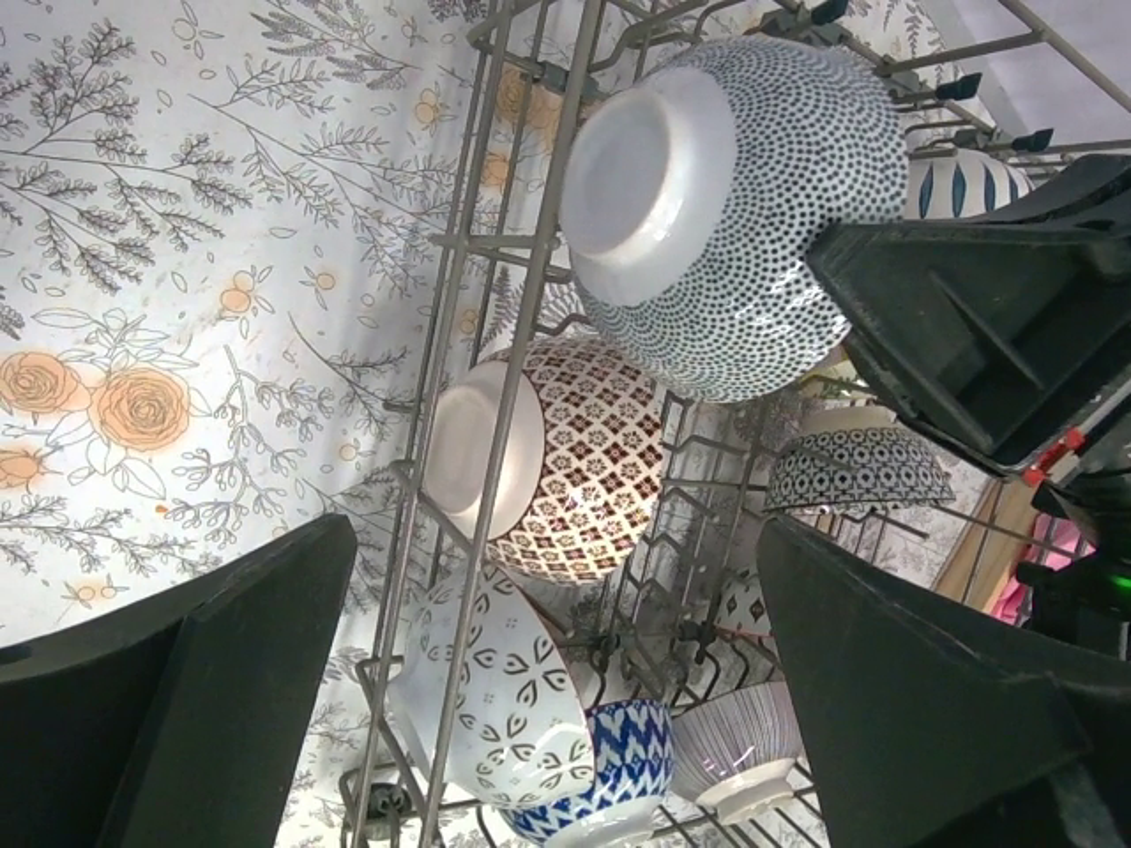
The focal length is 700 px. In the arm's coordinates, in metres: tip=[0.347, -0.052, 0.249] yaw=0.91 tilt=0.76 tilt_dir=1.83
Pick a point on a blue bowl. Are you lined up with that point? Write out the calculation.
Blue bowl: at (610, 813)
Going straight down, the gripper lands at: (315, 348)
Offset right in the image ~ 0.098 m
Offset up in the image ~ -0.228 m
Image right, in the arm's axes = (cos(yaw), sin(yaw)) = (cos(0.91), sin(0.91)) = (0.614, 0.790)
Image up, in the arm's axes = (-sin(yaw), cos(yaw)) = (-0.790, 0.614)
Move = offset right * image right + offset up * image up = 0.098 * (0.614, 0.790) + (-0.228) * (-0.790, 0.614) = (0.240, -0.063) m
New position = tip + move = (0.347, -0.052) + (0.240, -0.063) = (0.587, -0.115) m
Length of the move = sqrt(0.240**2 + (-0.063)**2) = 0.248 m
Lined up (within 0.02 m)? 0.248 >= 0.02, so no
